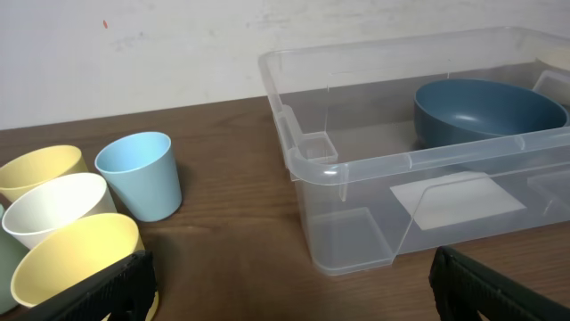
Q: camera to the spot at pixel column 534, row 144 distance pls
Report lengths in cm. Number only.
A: 19.6
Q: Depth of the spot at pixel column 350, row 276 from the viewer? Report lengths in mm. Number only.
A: 266
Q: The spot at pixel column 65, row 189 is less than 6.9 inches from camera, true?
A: Nope.
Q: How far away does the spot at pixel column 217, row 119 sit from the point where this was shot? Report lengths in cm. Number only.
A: 53.4
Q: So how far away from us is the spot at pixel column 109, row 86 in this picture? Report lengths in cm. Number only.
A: 54.6
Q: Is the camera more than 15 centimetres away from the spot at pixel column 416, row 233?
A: Yep.
